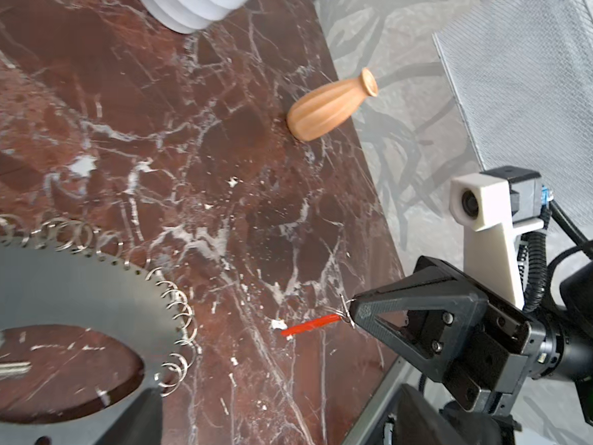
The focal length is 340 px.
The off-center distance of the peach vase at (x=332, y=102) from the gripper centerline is 3 inches right.
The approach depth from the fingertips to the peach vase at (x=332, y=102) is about 16 inches.
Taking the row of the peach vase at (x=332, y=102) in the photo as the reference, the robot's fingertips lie below it.
